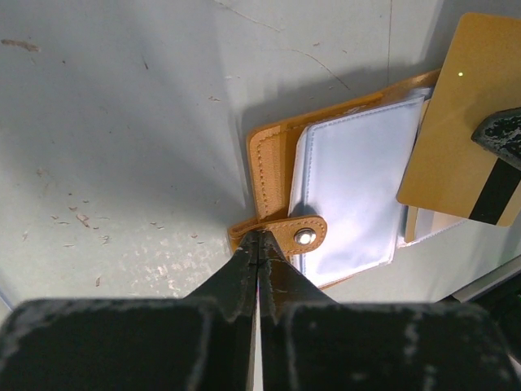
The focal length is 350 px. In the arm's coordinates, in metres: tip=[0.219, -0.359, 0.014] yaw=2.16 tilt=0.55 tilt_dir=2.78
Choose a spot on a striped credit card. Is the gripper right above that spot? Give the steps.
Striped credit card: at (519, 63)
Spot straight below the gripper: (251, 231)
Offset right in the picture ≈ 0.103 m
Offset up in the picture ≈ 0.067 m
Picture right, in the arm's axes = (cos(yaw), sin(yaw)) = (cos(2.16), sin(2.16)) = (-0.556, 0.831)
Picture up, in the arm's axes = (-sin(yaw), cos(yaw)) = (-0.831, -0.556)
Move = offset right × picture right + offset up × picture up = 0.103 × (-0.556, 0.831) + 0.067 × (-0.831, -0.556) = (-0.113, 0.048) m
New position = tip + move = (0.219, -0.359) + (-0.113, 0.048) = (0.106, -0.311) m
Distance to move = √((-0.113)² + 0.048²) = 0.123 m
Lined up (within 0.02 m)? 0.123 ≥ 0.02, so no
